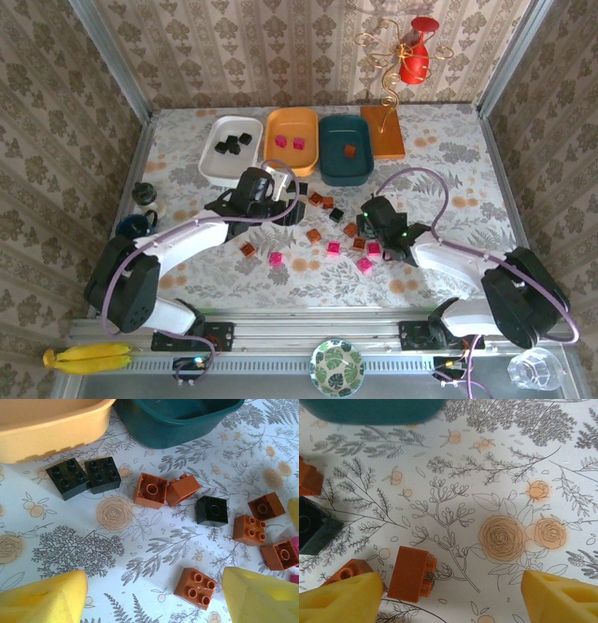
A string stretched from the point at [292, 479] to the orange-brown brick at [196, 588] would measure 26.6cm.
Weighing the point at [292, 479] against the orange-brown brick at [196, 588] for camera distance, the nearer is the orange-brown brick at [196, 588].
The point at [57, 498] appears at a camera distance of 19.2cm.
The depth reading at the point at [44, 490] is 19.1cm.
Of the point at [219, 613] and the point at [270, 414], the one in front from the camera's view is the point at [219, 613].
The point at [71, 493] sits 18.8cm from the camera.
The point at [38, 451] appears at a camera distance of 17.9cm.
